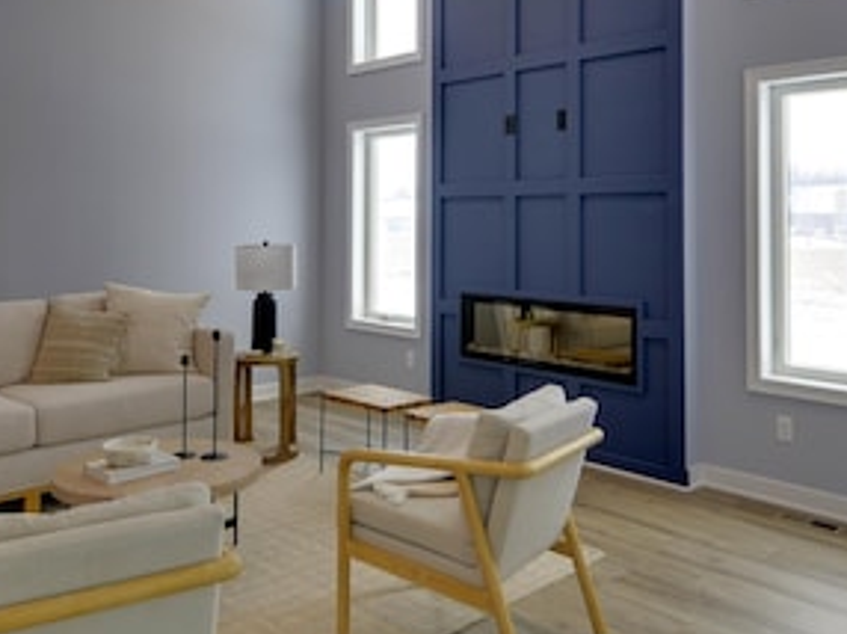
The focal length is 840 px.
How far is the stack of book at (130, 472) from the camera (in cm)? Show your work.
Endpoints: (91, 473), (180, 463)
Physical size ≈ 33.8 cm
Size in the image = sqrt((180 - 91)^2 + (473 - 463)^2) = 90 px
Depth = focal length * physical size / size in the image = 840 * 33.8 / 90 = 315.5 cm
